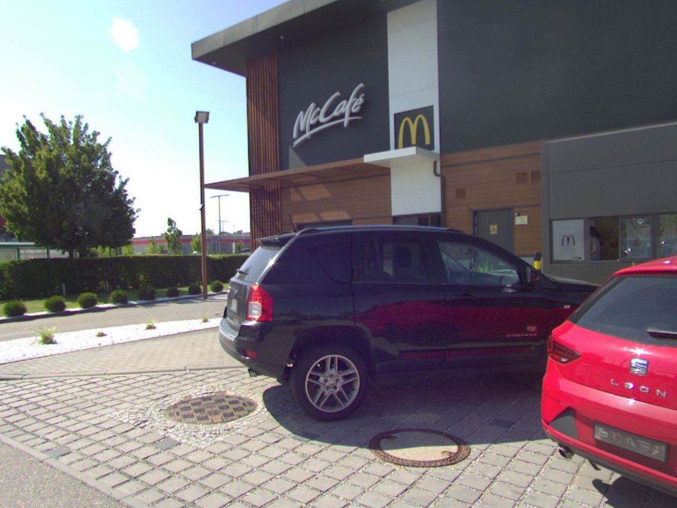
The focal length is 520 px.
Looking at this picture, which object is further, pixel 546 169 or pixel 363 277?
pixel 546 169

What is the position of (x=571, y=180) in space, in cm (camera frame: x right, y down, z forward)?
(541, -167, 1309)

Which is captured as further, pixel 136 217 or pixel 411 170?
pixel 136 217

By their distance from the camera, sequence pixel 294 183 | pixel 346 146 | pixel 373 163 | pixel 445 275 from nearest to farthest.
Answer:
pixel 445 275, pixel 373 163, pixel 346 146, pixel 294 183

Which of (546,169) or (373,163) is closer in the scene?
(546,169)

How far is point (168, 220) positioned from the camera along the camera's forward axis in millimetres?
58232

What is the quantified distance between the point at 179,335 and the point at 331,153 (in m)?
10.7

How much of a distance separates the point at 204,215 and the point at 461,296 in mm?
13212

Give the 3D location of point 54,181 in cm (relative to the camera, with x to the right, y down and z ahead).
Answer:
(-990, -248, 1736)

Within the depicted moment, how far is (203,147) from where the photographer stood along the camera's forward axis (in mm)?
16961

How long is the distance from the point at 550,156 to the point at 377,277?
10.2 meters

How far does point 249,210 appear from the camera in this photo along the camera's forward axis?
2014cm

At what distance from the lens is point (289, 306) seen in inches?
173

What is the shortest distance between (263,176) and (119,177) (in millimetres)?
5579

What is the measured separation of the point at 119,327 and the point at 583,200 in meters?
10.9

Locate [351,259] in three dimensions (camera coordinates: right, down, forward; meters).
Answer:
(0.11, 0.05, 4.74)

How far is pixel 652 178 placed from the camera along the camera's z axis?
39.9 ft

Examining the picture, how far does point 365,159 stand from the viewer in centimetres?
1555

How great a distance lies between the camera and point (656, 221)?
12.2 m

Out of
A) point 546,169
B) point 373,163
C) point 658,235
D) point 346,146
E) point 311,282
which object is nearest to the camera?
point 311,282

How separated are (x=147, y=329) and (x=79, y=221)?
32.1ft

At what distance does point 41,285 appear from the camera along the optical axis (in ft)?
58.3

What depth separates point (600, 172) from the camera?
41.8 ft
